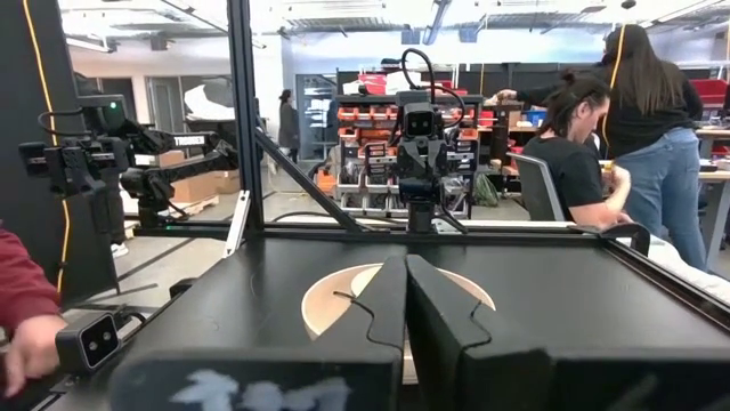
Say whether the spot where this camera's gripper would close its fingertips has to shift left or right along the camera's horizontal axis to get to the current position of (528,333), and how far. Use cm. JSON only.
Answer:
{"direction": "right", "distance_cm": 18.3}

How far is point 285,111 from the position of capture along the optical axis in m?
4.551

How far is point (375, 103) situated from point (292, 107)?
107.28 inches

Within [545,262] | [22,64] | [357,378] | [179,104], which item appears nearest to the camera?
[357,378]

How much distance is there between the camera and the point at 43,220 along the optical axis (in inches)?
71.16

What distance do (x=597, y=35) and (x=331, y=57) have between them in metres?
3.151

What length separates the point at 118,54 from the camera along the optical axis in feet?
15.005

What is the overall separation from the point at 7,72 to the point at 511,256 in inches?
87.72

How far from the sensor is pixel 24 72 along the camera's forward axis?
5.563 feet

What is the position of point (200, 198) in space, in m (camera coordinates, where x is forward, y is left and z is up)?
(3.606, 1.622, 0.084)

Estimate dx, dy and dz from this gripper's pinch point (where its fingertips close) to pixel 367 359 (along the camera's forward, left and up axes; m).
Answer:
(-0.075, 0.010, 0.004)

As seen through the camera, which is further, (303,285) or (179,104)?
(179,104)

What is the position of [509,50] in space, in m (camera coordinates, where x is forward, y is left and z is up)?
(4.317, -1.693, 1.834)

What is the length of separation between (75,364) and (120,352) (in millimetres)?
48

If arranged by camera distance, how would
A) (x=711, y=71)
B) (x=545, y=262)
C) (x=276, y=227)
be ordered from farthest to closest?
(x=711, y=71), (x=276, y=227), (x=545, y=262)

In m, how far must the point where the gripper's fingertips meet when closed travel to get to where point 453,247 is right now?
0.642

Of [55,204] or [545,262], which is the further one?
[55,204]

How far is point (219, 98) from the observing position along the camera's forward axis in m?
4.545

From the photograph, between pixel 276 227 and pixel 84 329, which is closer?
pixel 84 329

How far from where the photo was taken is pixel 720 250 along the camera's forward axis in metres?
2.395

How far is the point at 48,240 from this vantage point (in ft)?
5.994

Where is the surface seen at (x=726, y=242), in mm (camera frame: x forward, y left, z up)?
(2412, -2379, -237)

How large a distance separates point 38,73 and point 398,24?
3.785m

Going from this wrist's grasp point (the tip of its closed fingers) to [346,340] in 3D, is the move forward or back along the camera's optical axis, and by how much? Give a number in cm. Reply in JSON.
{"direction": "back", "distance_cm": 5.1}

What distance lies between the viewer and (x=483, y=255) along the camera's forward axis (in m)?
0.686

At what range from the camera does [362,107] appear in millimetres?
2220

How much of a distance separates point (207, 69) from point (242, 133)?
4621mm
